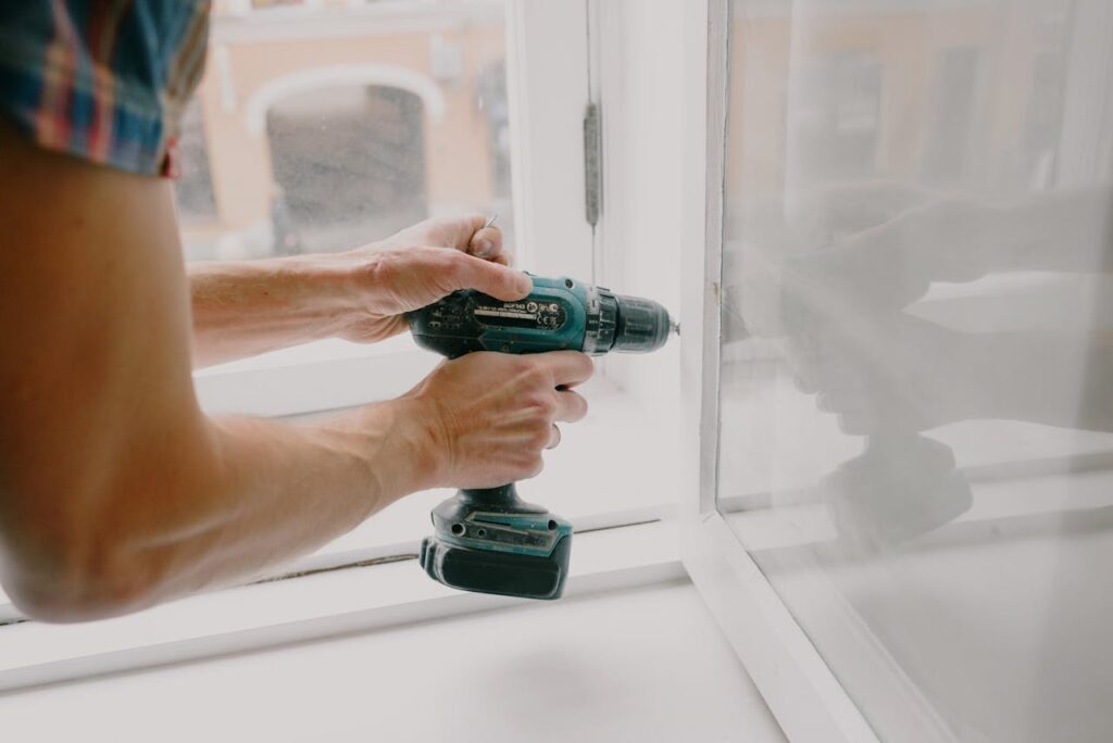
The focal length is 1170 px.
longest side of the metal hinge plate near (592, 165): 11.1 cm.
the metal hinge plate near (592, 165)_width: 1.6 cm.
line length the cordless drill near (498, 513) to the metal hinge plate near (592, 165): 39.0 cm.
the cordless drill near (498, 513) distance from viewpoint: 80.0 cm.
